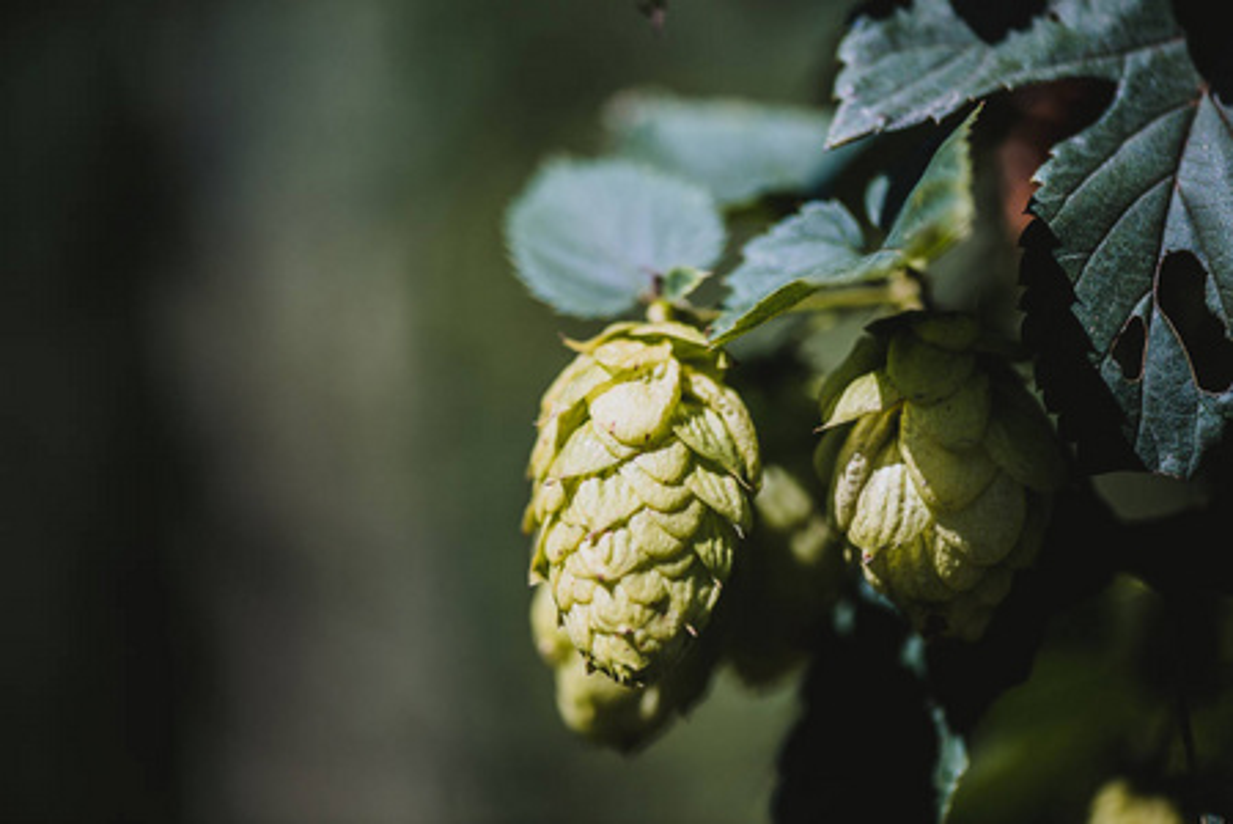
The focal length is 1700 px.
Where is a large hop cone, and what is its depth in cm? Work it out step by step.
Pixel: (641, 493)
Endpoints: (624, 679), (654, 325)
Size in the image = √((654 - 624)² + (679 - 325)²) = 355 px
Real size ≈ 4.4 cm
Distance = focal length · real size / size in the image = 1700 · 4.4 / 355 = 21.1 cm
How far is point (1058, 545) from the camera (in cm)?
22.7
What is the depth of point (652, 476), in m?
0.209
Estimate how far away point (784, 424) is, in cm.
24.9
